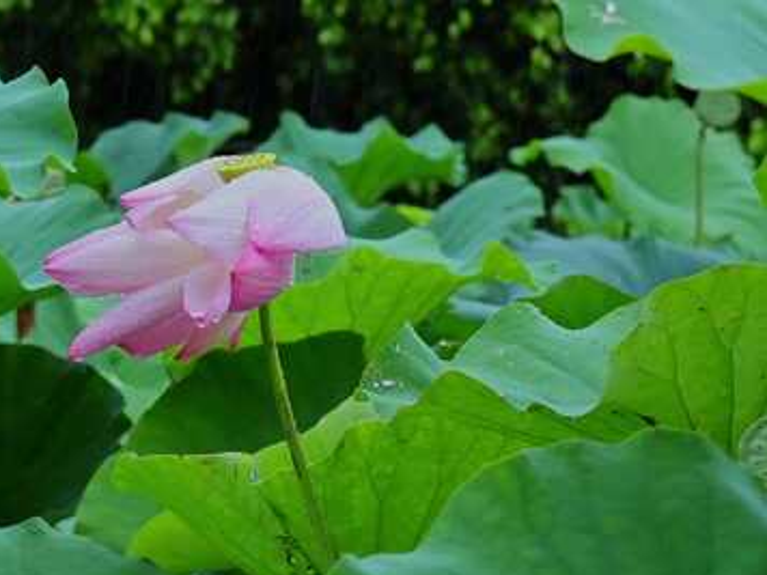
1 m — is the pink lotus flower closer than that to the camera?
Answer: no
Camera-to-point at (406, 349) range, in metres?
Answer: Around 2.62 m.
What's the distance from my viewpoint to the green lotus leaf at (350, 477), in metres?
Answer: About 2.58 m from the camera.
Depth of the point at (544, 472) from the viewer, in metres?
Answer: It's about 2.26 m away.
